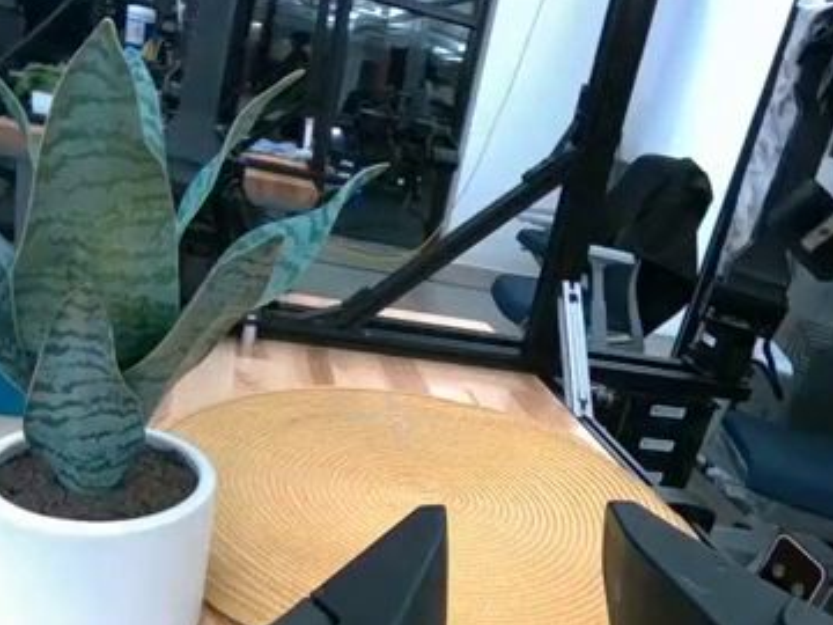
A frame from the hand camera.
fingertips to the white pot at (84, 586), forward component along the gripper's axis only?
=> 14.6 cm.
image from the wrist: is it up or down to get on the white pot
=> Down.
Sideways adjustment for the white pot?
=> 15.5 cm to the left.
